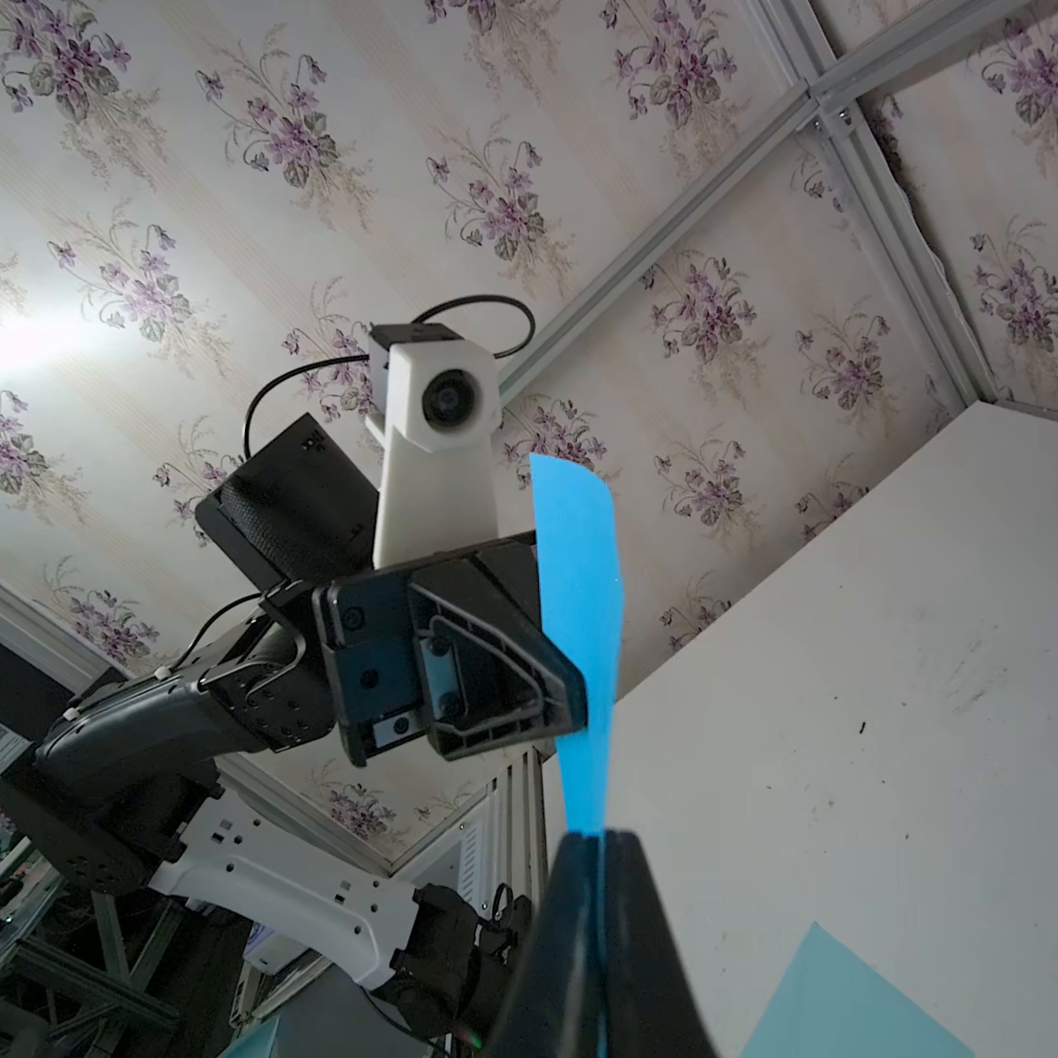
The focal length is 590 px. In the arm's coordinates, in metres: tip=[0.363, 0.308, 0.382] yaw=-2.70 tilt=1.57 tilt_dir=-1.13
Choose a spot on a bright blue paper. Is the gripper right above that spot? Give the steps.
Bright blue paper: at (838, 1011)
Where the gripper would land: (591, 864)
Gap right in the image ≈ -0.095 m (measured parallel to the ground, though from here the point appears right of the landing spot)
Gap up in the image ≈ 0.155 m (measured parallel to the ground, though from here the point appears below the landing spot)
Image right, in the arm's axes = (cos(yaw), sin(yaw)) = (cos(-2.70), sin(-2.70)) = (-0.904, -0.427)
Image up, in the arm's axes = (-sin(yaw), cos(yaw)) = (0.427, -0.904)
Move = gap right × image right + gap up × image up = -0.095 × (-0.904, -0.427) + 0.155 × (0.427, -0.904) = (0.152, -0.100) m
Target = tip + move = (0.363, 0.308) + (0.152, -0.100) = (0.515, 0.208) m
Length of the move = √(0.152² + (-0.100)²) = 0.182 m
Lined up (within 0.02 m)? 0.182 ≥ 0.02, so no
